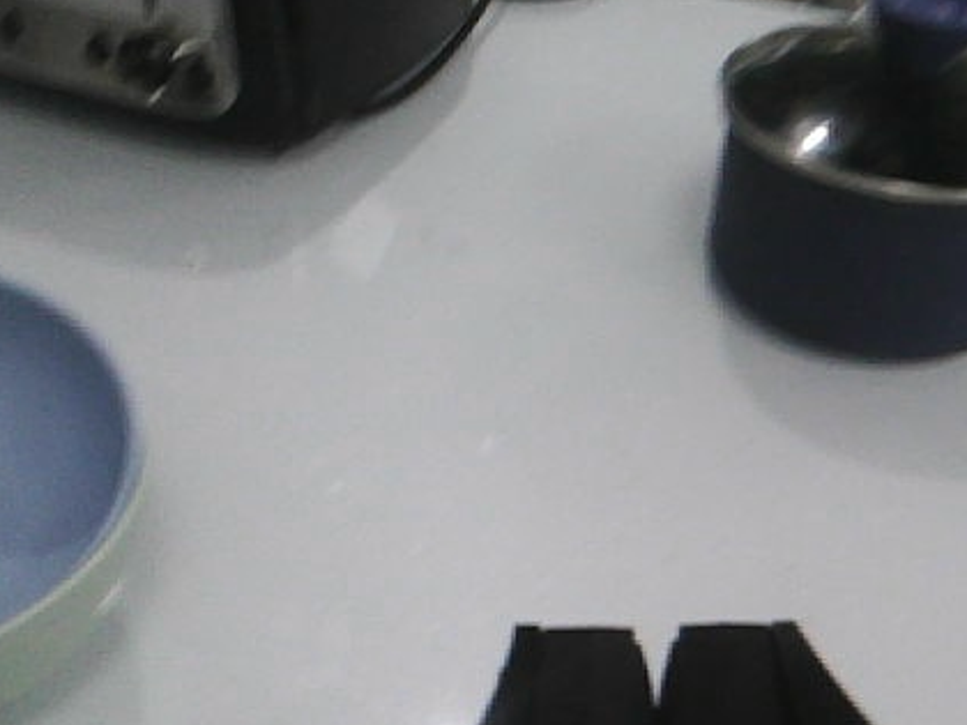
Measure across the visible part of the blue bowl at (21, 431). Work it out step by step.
Actual span: about 12.9 cm
Edges: (23, 293), (23, 693)
Span in the image = 693 - 293 = 400 px
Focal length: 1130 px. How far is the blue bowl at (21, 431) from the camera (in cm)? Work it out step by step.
Distance = focal length * actual span / span in the image = 1130 * 12.9 / 400 = 36.4 cm
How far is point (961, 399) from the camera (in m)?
0.514
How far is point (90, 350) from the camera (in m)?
0.368
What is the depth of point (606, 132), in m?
0.694
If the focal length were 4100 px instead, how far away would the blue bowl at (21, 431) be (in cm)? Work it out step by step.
Distance = focal length * actual span / span in the image = 4100 * 12.9 / 400 = 132.2 cm
